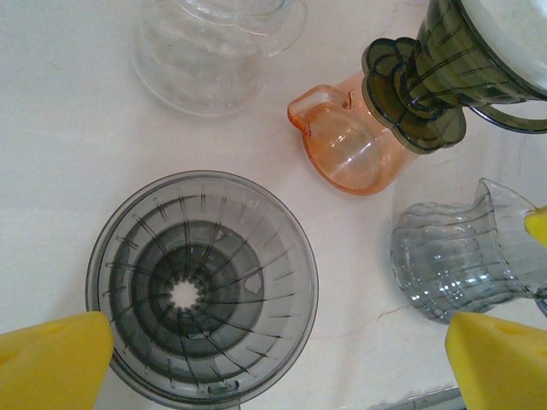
Operator: the depth at the smoke-grey dripper seen at (x=201, y=291)?
Robot: ~22.3 cm
Operator: the depth at the dark green dripper seen at (x=423, y=95)?
Robot: ~22.2 cm
Operator: the depth at the point at (x=132, y=272)?
Robot: ~16.4 cm
Operator: the depth at the point at (x=332, y=301)?
Robot: ~26.4 cm
Operator: the depth at the point at (x=90, y=109)?
Robot: ~23.4 cm
Operator: the depth at the point at (x=426, y=76)?
Robot: ~20.6 cm
